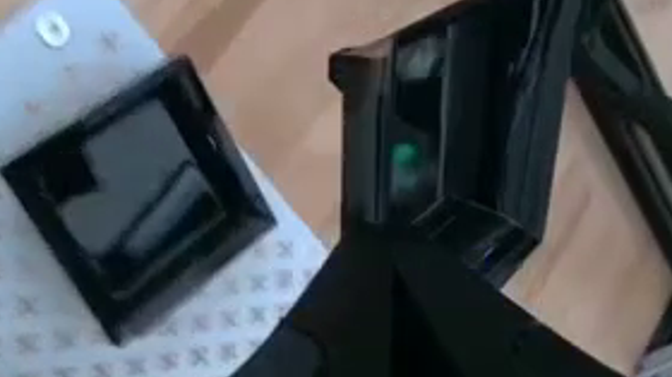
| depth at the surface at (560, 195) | 60.7 centimetres |
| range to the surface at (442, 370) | 7.4 centimetres |
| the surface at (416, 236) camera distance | 10.1 centimetres |
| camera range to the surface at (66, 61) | 22.9 centimetres |
